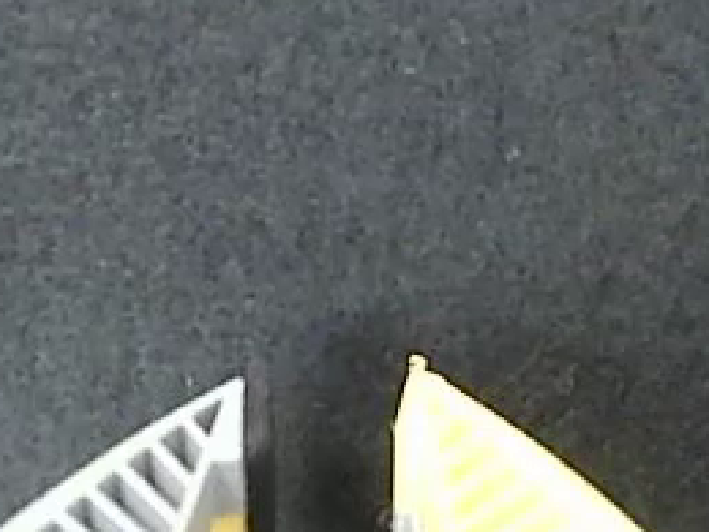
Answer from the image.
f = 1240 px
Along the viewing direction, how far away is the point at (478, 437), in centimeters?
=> approximately 11.8 cm
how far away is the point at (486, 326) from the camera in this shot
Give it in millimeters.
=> approximately 153 mm
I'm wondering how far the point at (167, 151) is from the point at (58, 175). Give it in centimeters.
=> approximately 1.4 cm
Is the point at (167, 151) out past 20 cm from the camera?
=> nope
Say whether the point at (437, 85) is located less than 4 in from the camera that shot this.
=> nope
